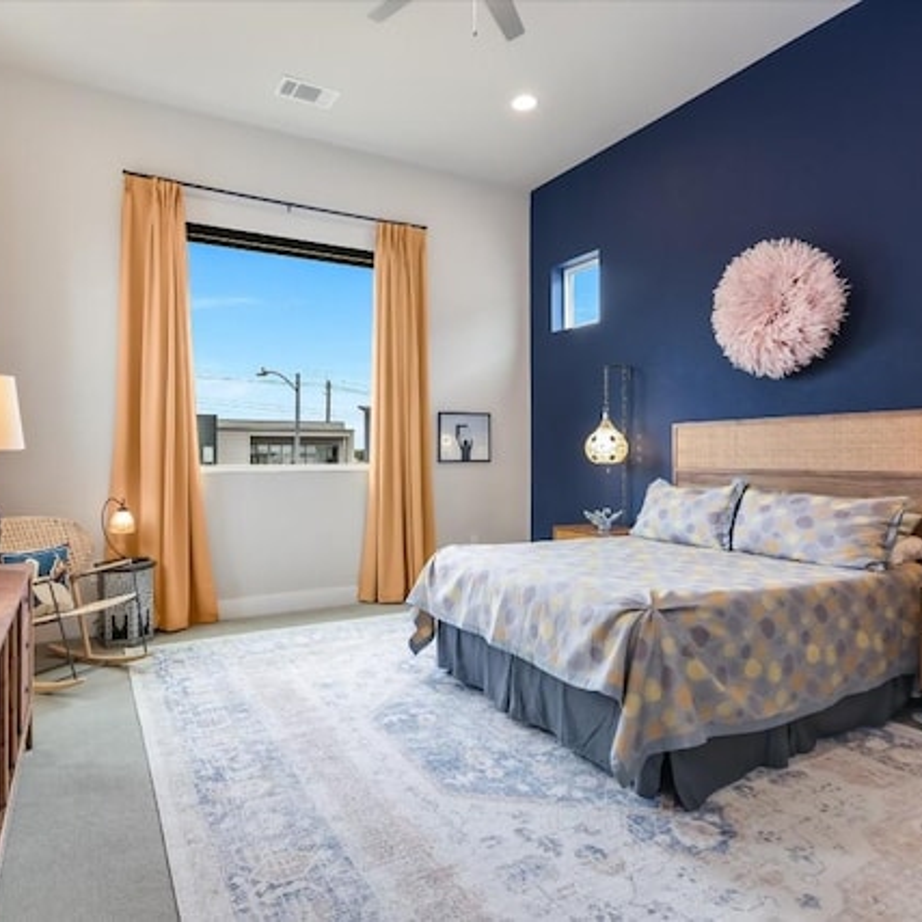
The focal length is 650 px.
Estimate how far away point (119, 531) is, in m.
4.061
